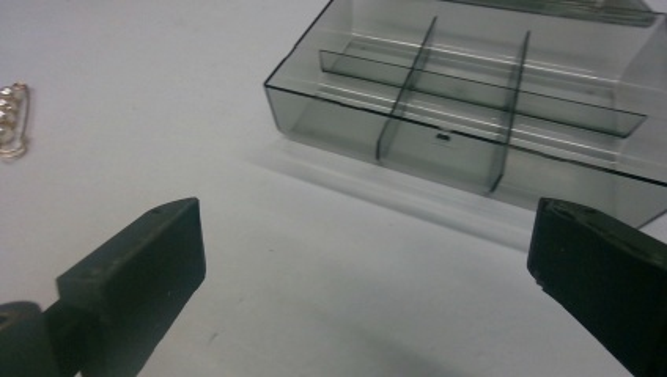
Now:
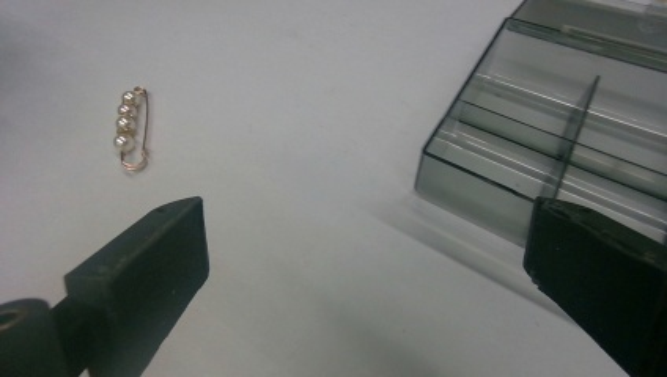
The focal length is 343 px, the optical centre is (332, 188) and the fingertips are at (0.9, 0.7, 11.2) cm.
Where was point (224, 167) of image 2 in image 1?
[104, 143]
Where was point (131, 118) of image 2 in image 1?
[10, 111]
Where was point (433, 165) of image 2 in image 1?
[282, 98]
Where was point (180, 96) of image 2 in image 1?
[62, 87]
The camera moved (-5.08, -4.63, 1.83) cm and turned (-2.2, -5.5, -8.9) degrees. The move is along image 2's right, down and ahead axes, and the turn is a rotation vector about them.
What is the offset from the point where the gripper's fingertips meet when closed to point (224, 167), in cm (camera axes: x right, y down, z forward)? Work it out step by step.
Same point in image 1: (104, 143)
Lens distortion: small
With the camera's turn undone = (104, 143) rotated by (2.2, 5.5, 8.9) degrees = (157, 102)
Disparity in x = 157 − 224 = -67 px
Pixels from centre = 157 − 332 = -175 px
Depth = (focal length × move right − pixels from centre × move ahead) ÷ disparity = (343 × (-5.08) − (-175) × 1.83) ÷ (-67) = (-1742.44 − (-320.25)) ÷ (-67) = -1422.19 ÷ (-67) = 21.2 cm
Right of the camera = (x − centre x) × depth ÷ focal length = (224 − 332) × 21.2 ÷ 343 = -6.7 cm
Down from the camera = (y − centre y) × depth ÷ focal length = (167 − 188) × 21.2 ÷ 343 = -1.3 cm
From the fingertips = (right, down, depth) − fingertips = (-6.7, -1.3, 21.2) − (0.9, 0.7, 11.2) = (-7.6, -2.0, 10.0) cm
Would the fingertips close on that exact spot? no
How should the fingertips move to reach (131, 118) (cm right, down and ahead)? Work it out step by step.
Same point in image 1: (10, 111)
Lens distortion: small
With the camera's turn undone = (10, 111) rotated by (2.2, 5.5, 8.9) degrees = (79, 60)
Disparity in y = 60 − 118 = -58 px
Pixels from centre = 60 − 188 = -128 px
Depth = (focal length × move down − pixels from centre × move ahead) ÷ disparity = (343 × (-4.63) − (-128) × 1.83) ÷ (-58) = (-1588.09 − (-234.24)) ÷ (-58) = -1353.85 ÷ (-58) = 23.3 cm
Right of the camera = (x − centre x) × depth ÷ focal length = (131 − 332) × 23.3 ÷ 343 = -13.7 cm
Down from the camera = (y − centre y) × depth ÷ focal length = (118 − 188) × 23.3 ÷ 343 = -4.8 cm
From the fingertips = (right, down, depth) − fingertips = (-13.7, -4.8, 23.3) − (0.9, 0.7, 11.2) = (-14.6, -5.5, 12.1) cm
Would the fingertips close on that exact spot? no
